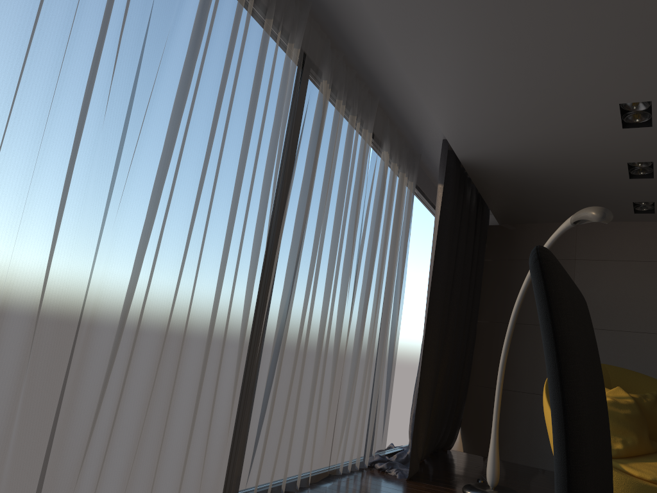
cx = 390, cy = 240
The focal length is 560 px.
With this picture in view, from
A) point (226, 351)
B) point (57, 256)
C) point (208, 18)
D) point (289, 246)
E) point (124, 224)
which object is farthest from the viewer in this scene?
point (289, 246)

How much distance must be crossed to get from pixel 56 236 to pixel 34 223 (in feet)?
0.25

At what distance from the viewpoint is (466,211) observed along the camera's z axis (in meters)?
5.40

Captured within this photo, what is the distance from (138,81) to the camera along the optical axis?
6.83 feet

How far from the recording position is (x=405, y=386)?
5.41 metres

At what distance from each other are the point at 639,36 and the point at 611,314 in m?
3.40

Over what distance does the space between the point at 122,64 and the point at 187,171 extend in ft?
1.62

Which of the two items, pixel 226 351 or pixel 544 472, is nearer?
pixel 226 351

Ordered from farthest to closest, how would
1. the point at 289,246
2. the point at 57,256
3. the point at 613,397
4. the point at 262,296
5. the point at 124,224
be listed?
the point at 613,397 > the point at 289,246 > the point at 262,296 > the point at 124,224 > the point at 57,256

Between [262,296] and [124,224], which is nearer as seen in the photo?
[124,224]

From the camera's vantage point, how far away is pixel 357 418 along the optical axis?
4.10 meters

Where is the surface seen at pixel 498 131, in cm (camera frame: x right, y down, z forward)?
(77, -78, 402)

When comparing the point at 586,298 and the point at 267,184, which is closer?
the point at 267,184

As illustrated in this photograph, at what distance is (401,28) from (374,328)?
2.30 m

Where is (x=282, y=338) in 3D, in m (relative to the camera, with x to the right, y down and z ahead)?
(-0.60, 0.54, 3.11)

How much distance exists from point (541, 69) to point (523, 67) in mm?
106

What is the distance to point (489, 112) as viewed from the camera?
376 cm

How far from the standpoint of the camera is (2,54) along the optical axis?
1600 mm

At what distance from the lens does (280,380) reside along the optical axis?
10.3ft

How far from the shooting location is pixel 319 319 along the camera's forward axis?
349cm

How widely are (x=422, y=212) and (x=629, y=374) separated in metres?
2.43

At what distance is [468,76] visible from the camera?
3.33 metres

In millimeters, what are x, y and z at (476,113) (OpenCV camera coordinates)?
(578, -854, 3798)
